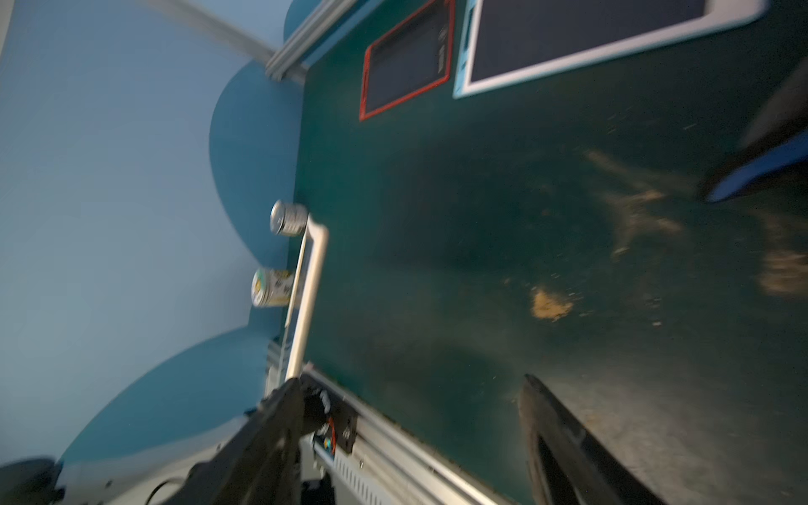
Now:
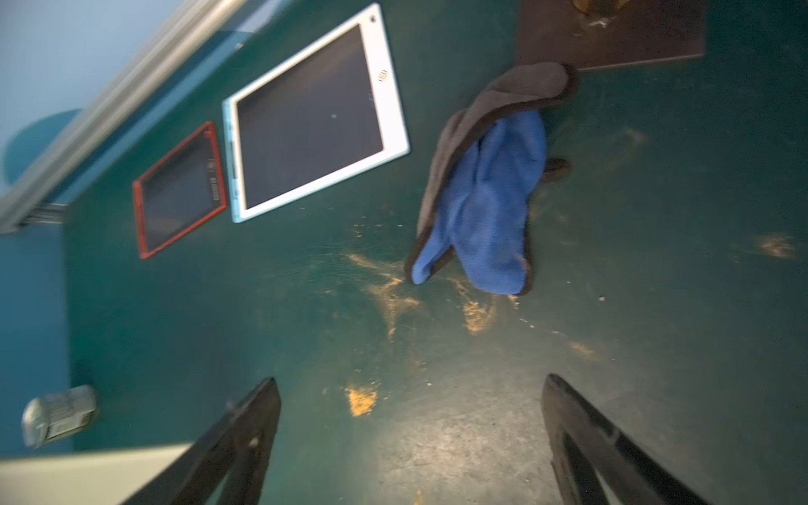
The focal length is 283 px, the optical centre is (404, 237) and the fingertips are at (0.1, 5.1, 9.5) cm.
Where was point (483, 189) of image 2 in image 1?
out of view
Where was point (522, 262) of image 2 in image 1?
out of view
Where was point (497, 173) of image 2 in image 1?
out of view
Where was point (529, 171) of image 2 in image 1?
out of view
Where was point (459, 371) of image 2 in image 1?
[715, 328]
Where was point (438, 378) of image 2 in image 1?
[674, 323]
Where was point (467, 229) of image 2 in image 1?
out of view
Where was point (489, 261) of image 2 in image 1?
out of view
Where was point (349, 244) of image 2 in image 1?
[592, 139]
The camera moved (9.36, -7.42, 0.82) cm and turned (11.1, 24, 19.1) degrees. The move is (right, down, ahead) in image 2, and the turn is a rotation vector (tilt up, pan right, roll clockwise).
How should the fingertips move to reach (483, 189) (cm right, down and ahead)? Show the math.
Match in image 1: out of view, so can't triangulate
Depth ≈ 23.3 cm
Right of the camera ≈ 6.5 cm
Down from the camera ≈ -3.6 cm
From the fingertips = (right, down, depth) - fingertips = (6.5, -3.6, 23.3) - (0.1, 5.1, 9.5) = (6.4, -8.7, 13.8) cm
Between the fingers? no
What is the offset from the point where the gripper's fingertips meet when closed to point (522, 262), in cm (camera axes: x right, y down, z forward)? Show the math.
Match in image 1: out of view, so can't triangulate
Depth ≈ 24.9 cm
Right of the camera = (x - centre x) · depth / focal length = (522 - 404) · 24.9 / 283 = 10.4 cm
Down from the camera = (y - centre y) · depth / focal length = (262 - 237) · 24.9 / 283 = 2.2 cm
From the fingertips = (right, down, depth) - fingertips = (10.4, 2.2, 24.9) - (0.1, 5.1, 9.5) = (10.3, -2.9, 15.4) cm
Between the fingers? no
